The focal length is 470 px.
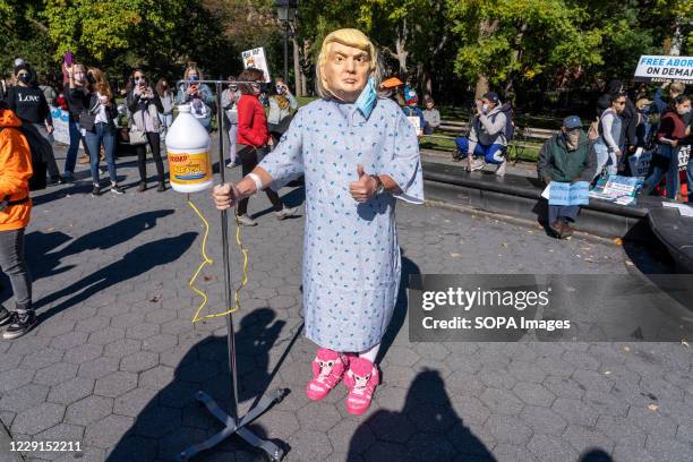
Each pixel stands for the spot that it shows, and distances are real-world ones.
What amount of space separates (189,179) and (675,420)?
3.52m

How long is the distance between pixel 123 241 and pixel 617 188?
6672 millimetres

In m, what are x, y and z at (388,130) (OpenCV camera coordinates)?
(0.24, -0.57, 2.71)

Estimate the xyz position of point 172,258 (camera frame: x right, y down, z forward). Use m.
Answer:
(-2.06, 0.33, 5.59)

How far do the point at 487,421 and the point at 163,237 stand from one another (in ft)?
15.4

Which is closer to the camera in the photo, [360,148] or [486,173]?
[360,148]

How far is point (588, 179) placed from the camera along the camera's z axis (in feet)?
20.6

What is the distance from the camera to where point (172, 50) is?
3123cm

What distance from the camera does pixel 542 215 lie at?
709 cm

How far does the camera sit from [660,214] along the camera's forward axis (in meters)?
5.95

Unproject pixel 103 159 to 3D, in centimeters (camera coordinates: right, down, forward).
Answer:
(-565, -167, 1098)

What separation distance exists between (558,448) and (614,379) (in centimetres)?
102

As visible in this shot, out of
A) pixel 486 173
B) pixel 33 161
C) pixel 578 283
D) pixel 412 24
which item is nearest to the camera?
pixel 33 161

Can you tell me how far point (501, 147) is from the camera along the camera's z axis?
8266 mm

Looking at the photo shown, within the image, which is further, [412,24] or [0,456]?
[412,24]

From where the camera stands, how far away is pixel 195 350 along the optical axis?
3.85 metres

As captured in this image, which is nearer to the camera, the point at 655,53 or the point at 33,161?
the point at 33,161

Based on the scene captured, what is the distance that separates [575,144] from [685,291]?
7.54 feet

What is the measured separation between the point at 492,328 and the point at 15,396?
3.79 meters

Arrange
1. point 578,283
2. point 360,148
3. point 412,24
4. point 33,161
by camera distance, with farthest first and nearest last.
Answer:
1. point 412,24
2. point 578,283
3. point 33,161
4. point 360,148

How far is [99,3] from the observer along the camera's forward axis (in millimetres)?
21156

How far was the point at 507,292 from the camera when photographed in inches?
197

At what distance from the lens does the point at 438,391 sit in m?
3.46
